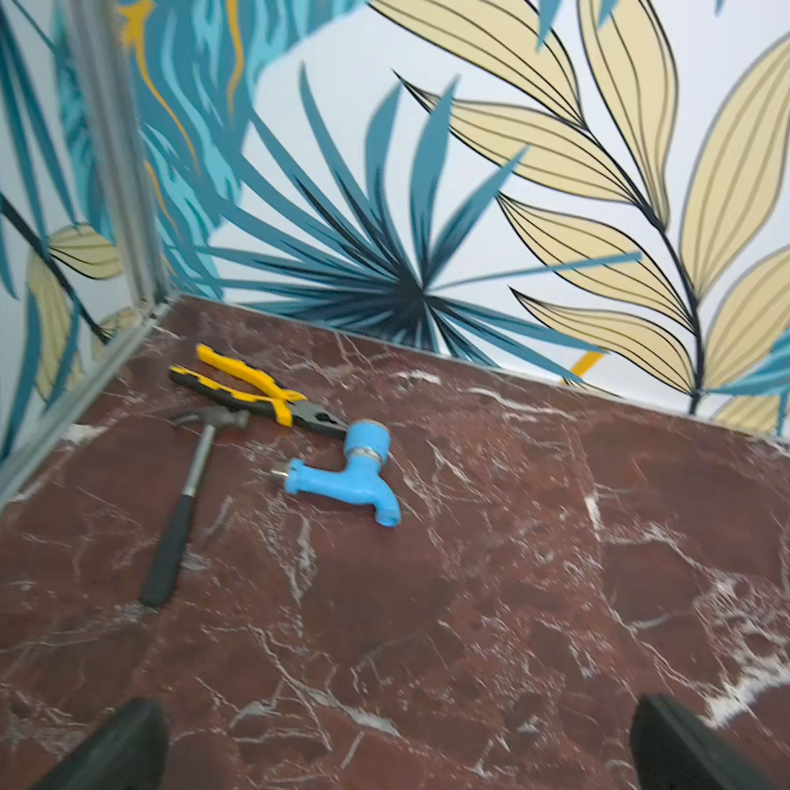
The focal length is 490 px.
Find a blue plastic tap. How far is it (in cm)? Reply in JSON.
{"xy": [357, 486], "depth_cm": 40.0}
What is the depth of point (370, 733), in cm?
30.7
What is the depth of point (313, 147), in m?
0.469
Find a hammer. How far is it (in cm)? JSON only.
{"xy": [216, 416], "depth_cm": 43.2}
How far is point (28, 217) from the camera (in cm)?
41.2
